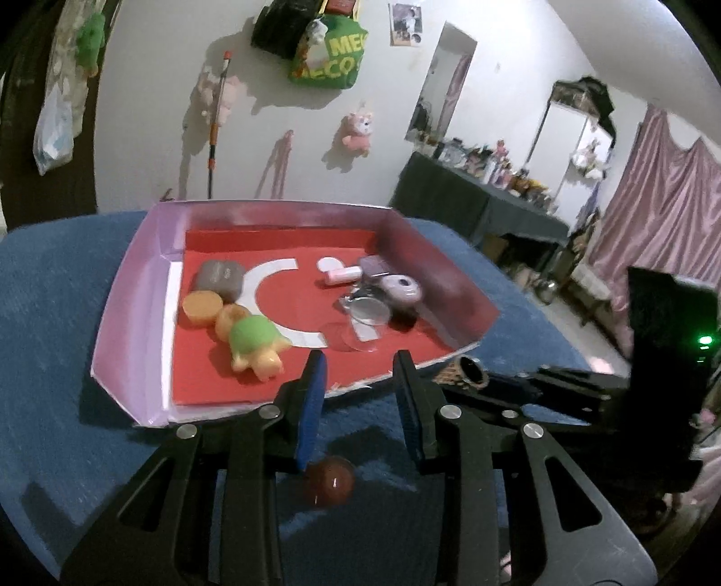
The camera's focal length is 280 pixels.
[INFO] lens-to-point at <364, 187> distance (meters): 1.6
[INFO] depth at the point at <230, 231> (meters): 0.3
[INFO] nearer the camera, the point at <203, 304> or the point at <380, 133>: point at <203, 304>
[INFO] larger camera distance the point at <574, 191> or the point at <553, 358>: point at <574, 191>
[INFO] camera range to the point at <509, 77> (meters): 1.4
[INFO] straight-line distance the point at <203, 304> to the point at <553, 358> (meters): 0.4
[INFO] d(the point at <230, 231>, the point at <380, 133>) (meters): 1.4
